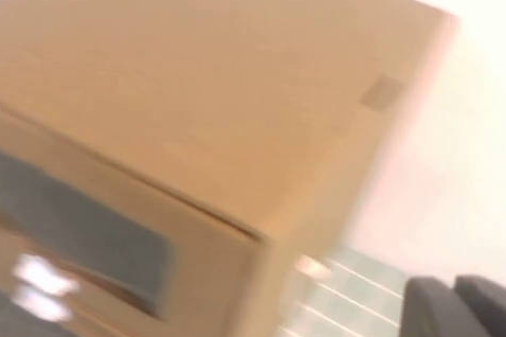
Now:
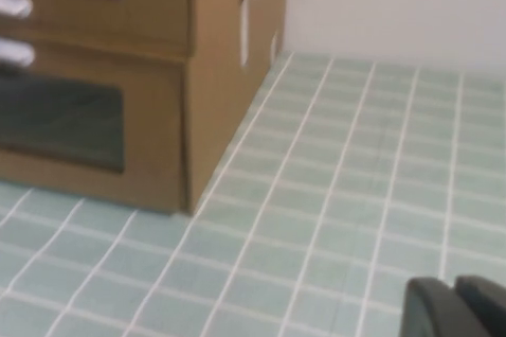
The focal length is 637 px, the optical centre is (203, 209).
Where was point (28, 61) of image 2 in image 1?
[56, 319]
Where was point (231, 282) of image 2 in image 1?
out of view
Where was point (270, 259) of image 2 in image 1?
out of view
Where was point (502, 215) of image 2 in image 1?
out of view
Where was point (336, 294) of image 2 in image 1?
out of view
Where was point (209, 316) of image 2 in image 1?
out of view
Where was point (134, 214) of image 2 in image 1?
out of view
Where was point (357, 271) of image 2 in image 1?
out of view
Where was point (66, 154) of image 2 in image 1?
out of view
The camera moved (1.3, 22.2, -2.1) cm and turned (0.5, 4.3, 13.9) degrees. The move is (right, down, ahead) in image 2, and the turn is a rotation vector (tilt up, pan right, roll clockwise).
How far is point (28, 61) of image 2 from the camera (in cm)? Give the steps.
Match in image 1: (56, 319)
Lens distortion: small
Corrected for the turn = (56, 319) rotated by (-0.5, -4.3, -13.9) degrees = (37, 365)
Shift in y = 365 − 61 = 304 px
Pixels from centre = 365 − 209 = 156 px
Depth = (focal length × move down − pixels from centre × move ahead) / shift = (637 × 22.2 − 156 × (-2.1)) / 304 = (14141.4 − (-327.6)) / 304 = 14469 / 304 = 47.6 cm
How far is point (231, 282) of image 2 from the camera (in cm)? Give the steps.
Match in image 1: out of view, so can't triangulate
Depth ≈ 46.4 cm
